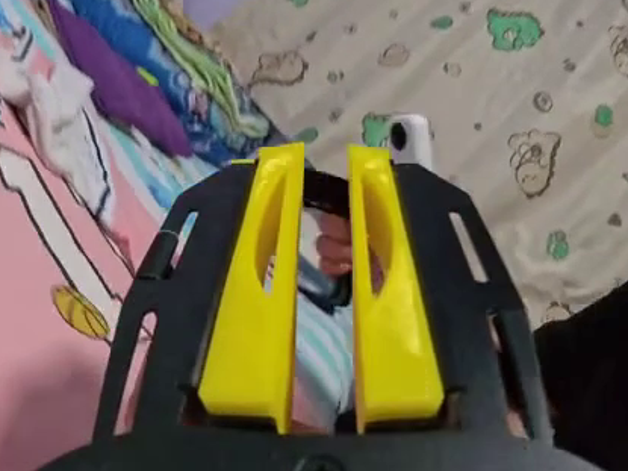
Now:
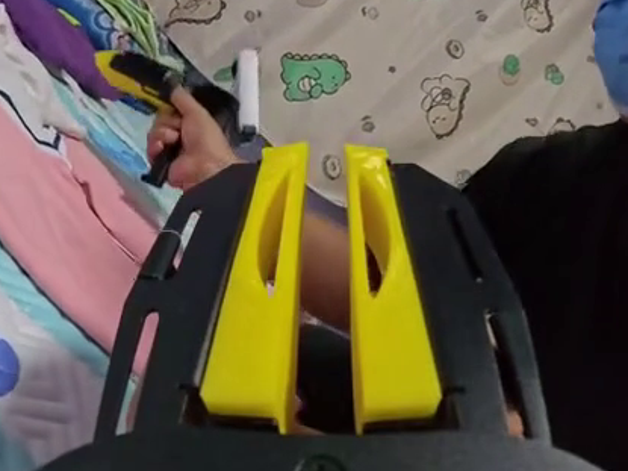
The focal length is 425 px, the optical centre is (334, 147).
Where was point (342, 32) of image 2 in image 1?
[425, 90]
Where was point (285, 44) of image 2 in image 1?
[367, 104]
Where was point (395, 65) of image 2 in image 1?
[481, 122]
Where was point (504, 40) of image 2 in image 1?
[594, 89]
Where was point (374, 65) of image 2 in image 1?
[459, 123]
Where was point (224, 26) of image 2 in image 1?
[307, 87]
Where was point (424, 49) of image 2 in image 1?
[510, 104]
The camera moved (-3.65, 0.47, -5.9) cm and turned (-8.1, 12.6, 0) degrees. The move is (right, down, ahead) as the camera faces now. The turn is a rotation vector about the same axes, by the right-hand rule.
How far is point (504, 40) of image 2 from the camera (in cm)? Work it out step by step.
Same point in image 1: (594, 89)
Lens distortion: too large to triangulate
Depth ≈ 208.9 cm
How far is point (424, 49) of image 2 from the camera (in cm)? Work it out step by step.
Same point in image 1: (510, 104)
Lens distortion: too large to triangulate
Depth ≈ 200.3 cm
